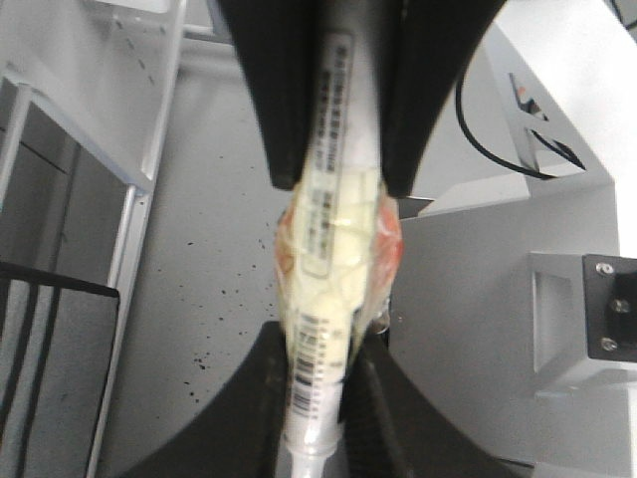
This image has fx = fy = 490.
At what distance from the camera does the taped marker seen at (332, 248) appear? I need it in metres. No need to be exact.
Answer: Maybe 0.09 m.
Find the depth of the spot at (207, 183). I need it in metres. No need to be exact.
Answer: Roughly 1.09 m.
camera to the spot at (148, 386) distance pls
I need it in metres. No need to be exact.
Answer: It's roughly 0.98 m from the lens.
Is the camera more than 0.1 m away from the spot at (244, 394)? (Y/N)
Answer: N.
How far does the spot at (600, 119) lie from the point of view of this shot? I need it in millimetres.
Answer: It's 430 mm away.
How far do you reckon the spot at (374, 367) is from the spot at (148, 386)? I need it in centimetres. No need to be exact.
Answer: Straight line: 101 cm.
